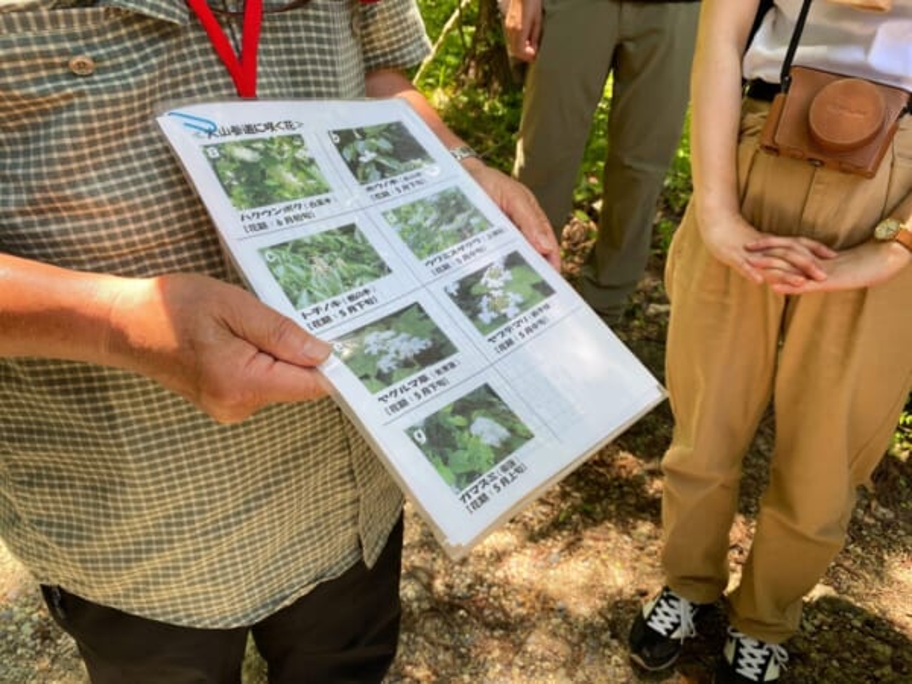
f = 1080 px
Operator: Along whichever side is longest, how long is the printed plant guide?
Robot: 28.5 cm
